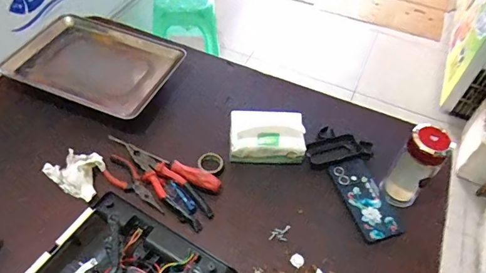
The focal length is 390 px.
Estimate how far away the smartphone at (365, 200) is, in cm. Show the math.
Edge pixels: (344, 161), (387, 238)
Real size across the view ≈ 16.2 cm
Size in pixels = √((387 - 344)² + (238 - 161)²) = 88 px
Distance from the camera = focal length · real size / size in pixels = 390 · 16.2 / 88 = 71.8 cm
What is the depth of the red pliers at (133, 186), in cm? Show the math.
Edge pixels: (102, 173), (162, 208)
Real size across the view ≈ 12.6 cm
Size in pixels = √((162 - 102)² + (208 - 173)²) = 69 px
Distance from the camera = focal length · real size / size in pixels = 390 · 12.6 / 69 = 71.2 cm
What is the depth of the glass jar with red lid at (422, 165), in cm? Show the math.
Edge pixels: (440, 128), (388, 203)
Real size across the view ≈ 15.8 cm
Size in pixels = √((440 - 388)² + (203 - 128)²) = 91 px
Distance from the camera = focal length · real size / size in pixels = 390 · 15.8 / 91 = 67.7 cm
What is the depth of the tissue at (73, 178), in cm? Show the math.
Edge pixels: (41, 170), (96, 193)
Real size across the view ≈ 10.8 cm
Size in pixels = √((96 - 41)² + (193 - 170)²) = 60 px
Distance from the camera = focal length · real size / size in pixels = 390 · 10.8 / 60 = 70.2 cm
